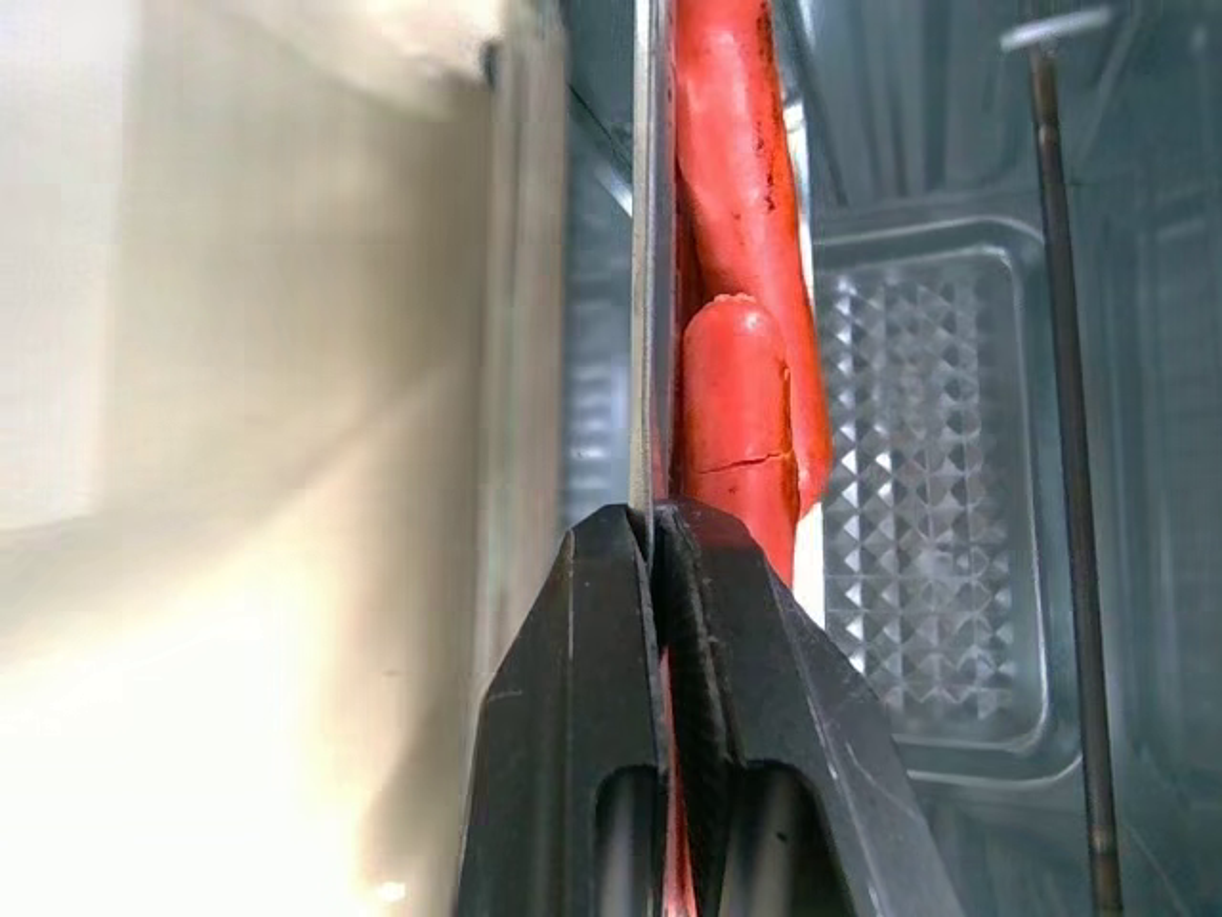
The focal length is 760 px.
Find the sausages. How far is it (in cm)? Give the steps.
Pixel: (736, 383)
Endpoints: (676, 439), (791, 439)
Size in pixels = 791 - 676 = 115 px
True size ≈ 1.6 cm
Depth = focal length * true size / size in pixels = 760 * 1.6 / 115 = 10.6 cm
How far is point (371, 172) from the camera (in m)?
0.212
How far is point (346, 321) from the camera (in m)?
0.206
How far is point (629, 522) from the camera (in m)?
0.091
